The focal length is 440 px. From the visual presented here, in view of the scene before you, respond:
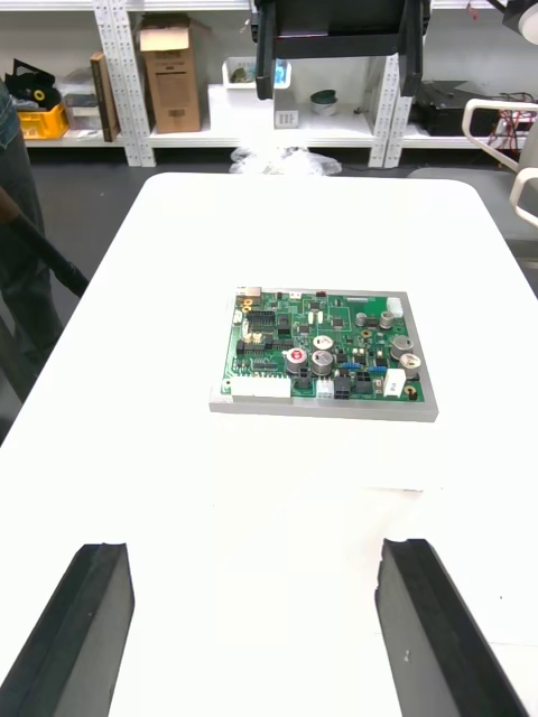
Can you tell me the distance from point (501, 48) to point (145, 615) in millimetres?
3400

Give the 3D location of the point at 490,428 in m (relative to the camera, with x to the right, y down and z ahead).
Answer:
(0.276, 0.088, 0.535)

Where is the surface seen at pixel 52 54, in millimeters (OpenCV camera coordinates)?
(-1282, -1825, 2617)

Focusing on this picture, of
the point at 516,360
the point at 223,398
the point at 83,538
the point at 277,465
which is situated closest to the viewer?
the point at 223,398

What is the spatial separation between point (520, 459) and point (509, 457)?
0.012m

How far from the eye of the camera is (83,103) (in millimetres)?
2578

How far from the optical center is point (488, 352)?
625mm

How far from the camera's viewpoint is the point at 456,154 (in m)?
2.790

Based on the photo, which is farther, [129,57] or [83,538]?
[129,57]

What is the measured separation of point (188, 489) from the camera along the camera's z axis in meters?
0.481

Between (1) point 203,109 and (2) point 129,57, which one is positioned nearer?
(2) point 129,57

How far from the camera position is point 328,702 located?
352mm

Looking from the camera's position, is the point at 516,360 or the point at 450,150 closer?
the point at 516,360

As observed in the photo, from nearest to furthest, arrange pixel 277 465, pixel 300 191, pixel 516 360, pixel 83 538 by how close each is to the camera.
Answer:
1. pixel 83 538
2. pixel 277 465
3. pixel 516 360
4. pixel 300 191

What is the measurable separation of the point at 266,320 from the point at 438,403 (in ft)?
0.874

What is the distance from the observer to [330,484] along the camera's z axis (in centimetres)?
48.4

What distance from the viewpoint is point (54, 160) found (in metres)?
2.846

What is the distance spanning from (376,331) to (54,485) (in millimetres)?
386

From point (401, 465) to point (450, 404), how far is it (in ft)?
0.390

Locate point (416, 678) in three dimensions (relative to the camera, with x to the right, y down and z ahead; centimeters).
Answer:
(3.3, 7.0, 9.4)

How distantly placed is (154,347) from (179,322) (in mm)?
63

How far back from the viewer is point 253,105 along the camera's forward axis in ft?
8.119

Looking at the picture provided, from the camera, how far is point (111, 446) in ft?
1.703
